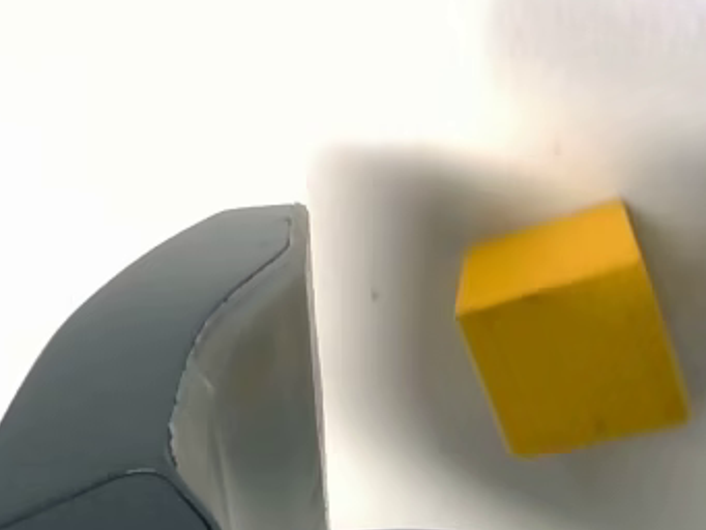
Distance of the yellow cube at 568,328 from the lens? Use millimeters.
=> about 182 mm
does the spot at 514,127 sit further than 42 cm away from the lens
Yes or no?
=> no
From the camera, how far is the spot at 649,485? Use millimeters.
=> about 234 mm
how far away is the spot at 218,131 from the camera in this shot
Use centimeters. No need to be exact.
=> about 21 cm
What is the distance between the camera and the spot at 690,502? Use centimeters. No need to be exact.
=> about 23 cm
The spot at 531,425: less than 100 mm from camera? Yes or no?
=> no
